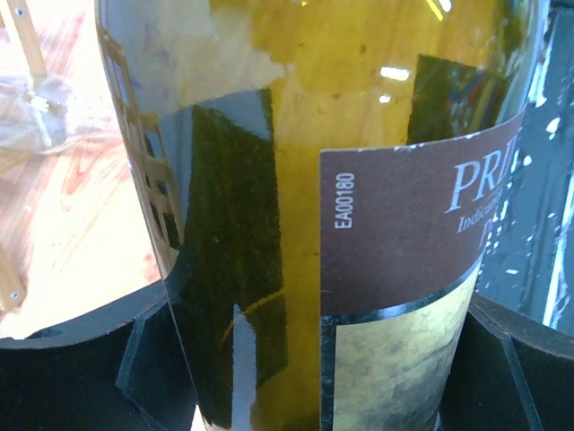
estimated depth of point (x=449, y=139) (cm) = 6.0
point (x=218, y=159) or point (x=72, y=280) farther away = point (x=72, y=280)
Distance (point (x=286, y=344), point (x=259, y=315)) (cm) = 0.8
